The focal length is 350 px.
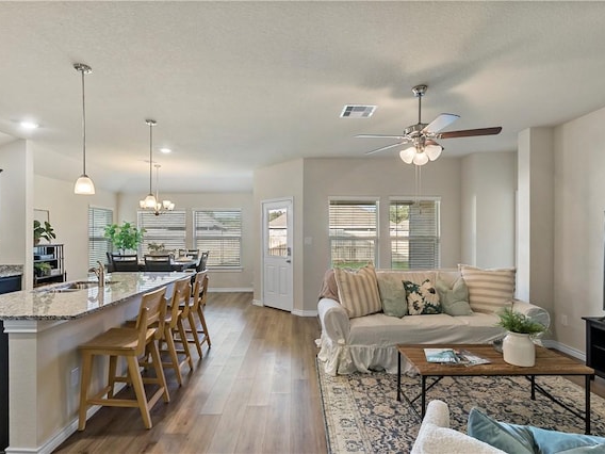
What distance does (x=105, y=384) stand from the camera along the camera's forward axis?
286 centimetres

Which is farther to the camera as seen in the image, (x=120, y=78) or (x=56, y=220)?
(x=56, y=220)

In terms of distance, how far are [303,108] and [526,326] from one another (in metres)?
2.69

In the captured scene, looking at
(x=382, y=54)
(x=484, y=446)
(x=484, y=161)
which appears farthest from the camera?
(x=484, y=161)

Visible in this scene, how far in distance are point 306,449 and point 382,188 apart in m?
4.49

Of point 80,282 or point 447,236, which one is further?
point 447,236

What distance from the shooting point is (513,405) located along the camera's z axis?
275 centimetres

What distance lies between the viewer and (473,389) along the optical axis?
304cm

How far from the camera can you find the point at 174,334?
4.39 metres

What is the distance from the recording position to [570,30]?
2.19 m

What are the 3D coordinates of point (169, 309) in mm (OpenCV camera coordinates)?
(-1367, 850, 3559)

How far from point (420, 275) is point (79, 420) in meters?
3.46

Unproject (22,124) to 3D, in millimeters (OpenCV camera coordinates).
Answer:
(-3239, -1191, 3985)

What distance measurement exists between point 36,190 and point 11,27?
4535mm

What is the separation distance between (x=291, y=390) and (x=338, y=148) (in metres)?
3.47

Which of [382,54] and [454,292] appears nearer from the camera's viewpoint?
[382,54]

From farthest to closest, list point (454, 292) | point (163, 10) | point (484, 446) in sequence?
1. point (454, 292)
2. point (163, 10)
3. point (484, 446)

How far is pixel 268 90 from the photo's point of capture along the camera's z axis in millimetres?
3065

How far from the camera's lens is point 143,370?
3.50 meters

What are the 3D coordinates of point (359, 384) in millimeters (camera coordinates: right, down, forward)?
(513, 1416, 3132)

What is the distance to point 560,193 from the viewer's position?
414cm

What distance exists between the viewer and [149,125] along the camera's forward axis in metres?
4.03

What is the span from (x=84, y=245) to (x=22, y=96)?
4510 mm
